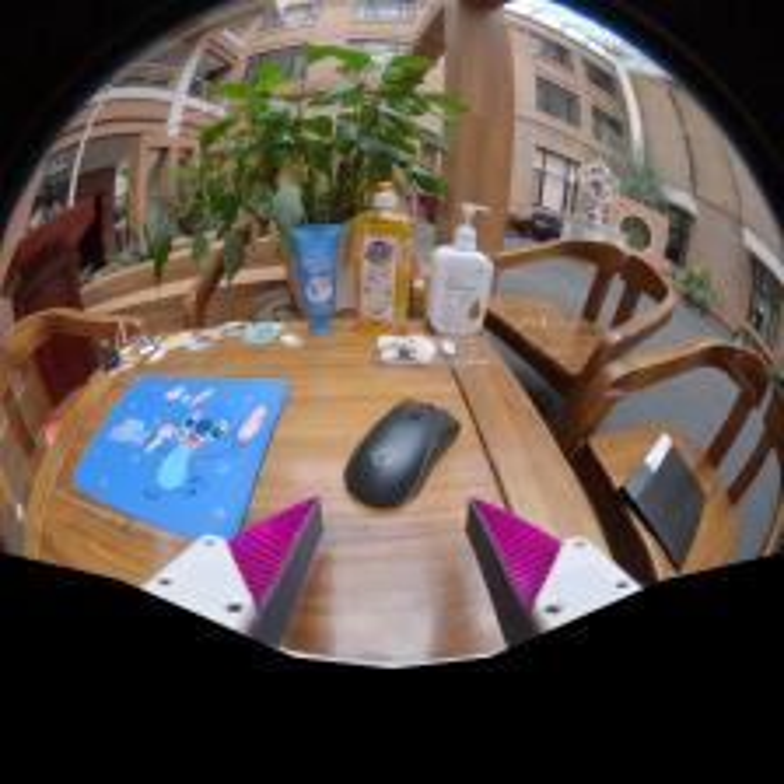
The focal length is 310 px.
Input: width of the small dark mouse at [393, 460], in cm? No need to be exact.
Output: It measures about 6 centimetres.
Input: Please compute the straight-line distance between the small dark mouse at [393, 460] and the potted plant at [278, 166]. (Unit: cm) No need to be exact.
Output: Estimated: 79 centimetres.
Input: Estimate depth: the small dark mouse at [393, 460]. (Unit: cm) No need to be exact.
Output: 23 centimetres or so.
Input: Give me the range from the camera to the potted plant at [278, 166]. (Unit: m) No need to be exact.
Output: 0.59 metres from the camera.
